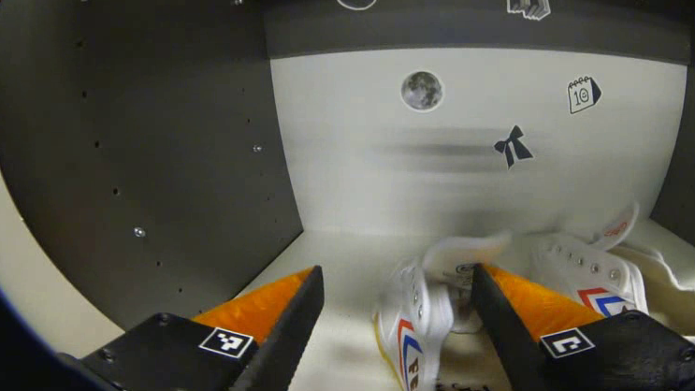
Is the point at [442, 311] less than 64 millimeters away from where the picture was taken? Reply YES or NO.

NO

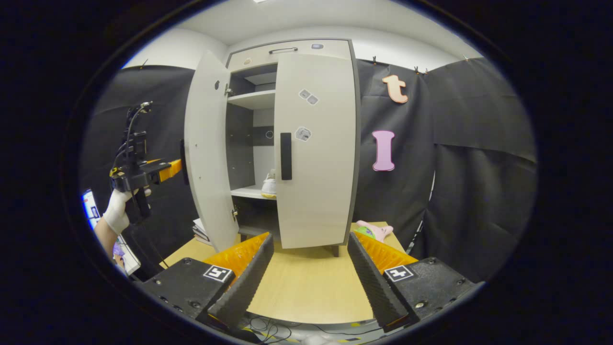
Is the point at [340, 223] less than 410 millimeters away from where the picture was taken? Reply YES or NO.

NO

